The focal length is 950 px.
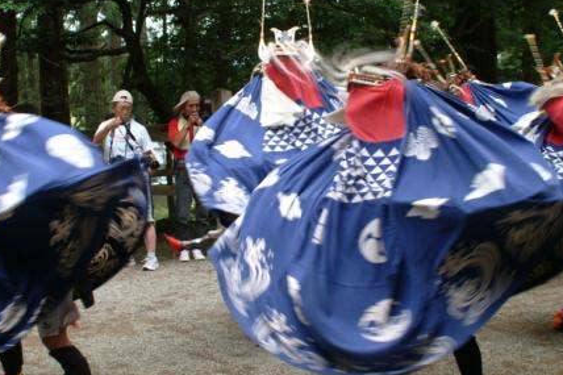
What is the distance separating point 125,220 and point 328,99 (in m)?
2.02

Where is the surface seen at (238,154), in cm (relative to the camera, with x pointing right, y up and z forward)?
(-27, 21, 605)

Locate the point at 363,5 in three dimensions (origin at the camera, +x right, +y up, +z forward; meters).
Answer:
(0.87, 1.91, 10.00)

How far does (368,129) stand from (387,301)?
74 centimetres

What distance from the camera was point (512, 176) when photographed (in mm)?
3739

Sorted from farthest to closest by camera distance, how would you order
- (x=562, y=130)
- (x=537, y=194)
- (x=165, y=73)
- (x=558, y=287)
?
1. (x=165, y=73)
2. (x=558, y=287)
3. (x=562, y=130)
4. (x=537, y=194)

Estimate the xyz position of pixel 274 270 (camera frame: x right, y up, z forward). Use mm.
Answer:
(-30, -350, 4000)

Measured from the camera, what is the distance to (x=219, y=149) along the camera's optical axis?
20.2ft

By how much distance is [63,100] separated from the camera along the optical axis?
11.9m

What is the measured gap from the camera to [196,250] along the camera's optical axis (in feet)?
32.0

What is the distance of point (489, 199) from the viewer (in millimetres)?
3677

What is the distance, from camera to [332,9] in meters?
10.2

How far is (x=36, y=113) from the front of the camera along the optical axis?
5047 mm

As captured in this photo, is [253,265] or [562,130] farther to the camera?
[562,130]

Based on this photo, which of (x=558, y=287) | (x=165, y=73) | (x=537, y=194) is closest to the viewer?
(x=537, y=194)

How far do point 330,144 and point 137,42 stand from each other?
7.59 metres

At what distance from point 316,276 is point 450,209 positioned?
23.6 inches

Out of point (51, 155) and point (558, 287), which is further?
point (558, 287)

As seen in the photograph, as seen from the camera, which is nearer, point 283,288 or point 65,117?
point 283,288

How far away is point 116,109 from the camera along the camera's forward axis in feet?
25.5

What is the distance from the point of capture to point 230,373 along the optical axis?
541 centimetres

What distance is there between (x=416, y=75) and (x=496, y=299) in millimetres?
1046

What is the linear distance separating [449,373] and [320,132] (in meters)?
1.71
